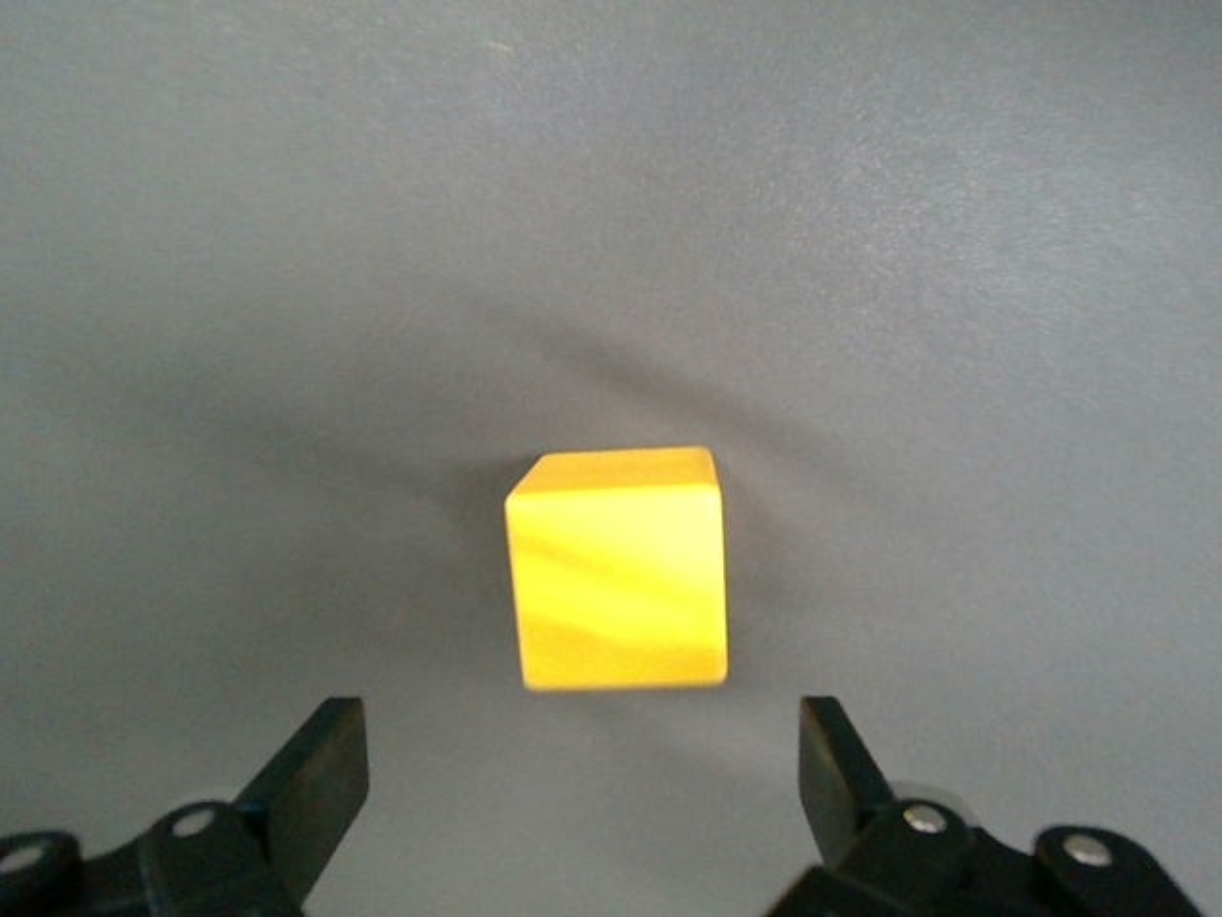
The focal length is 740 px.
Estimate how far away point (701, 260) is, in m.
0.209
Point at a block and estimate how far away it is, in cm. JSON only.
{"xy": [617, 570], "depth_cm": 17.9}
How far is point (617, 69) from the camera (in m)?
0.200
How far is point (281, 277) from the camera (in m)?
0.215
